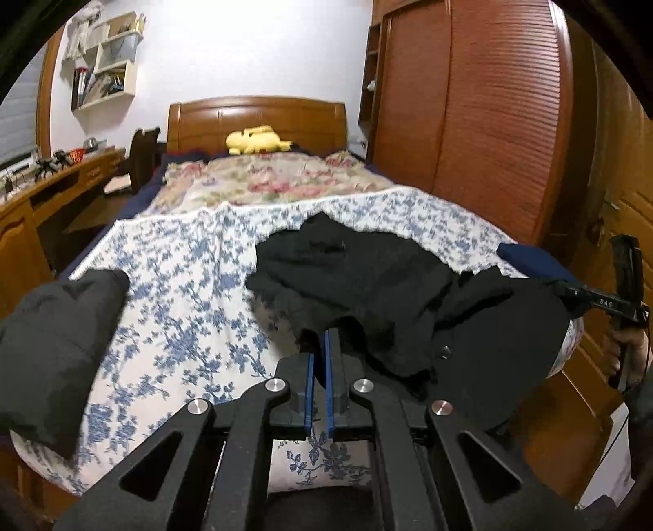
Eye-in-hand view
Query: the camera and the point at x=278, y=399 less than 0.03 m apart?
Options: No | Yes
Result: No
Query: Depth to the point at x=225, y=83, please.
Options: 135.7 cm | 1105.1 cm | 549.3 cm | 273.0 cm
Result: 135.7 cm
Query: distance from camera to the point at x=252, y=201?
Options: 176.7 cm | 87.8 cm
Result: 87.8 cm
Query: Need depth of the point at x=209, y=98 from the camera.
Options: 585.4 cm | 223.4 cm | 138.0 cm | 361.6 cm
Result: 138.0 cm
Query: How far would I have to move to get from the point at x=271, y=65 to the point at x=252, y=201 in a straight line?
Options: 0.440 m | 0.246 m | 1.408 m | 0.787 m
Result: 1.408 m
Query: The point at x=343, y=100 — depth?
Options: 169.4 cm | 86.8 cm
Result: 169.4 cm
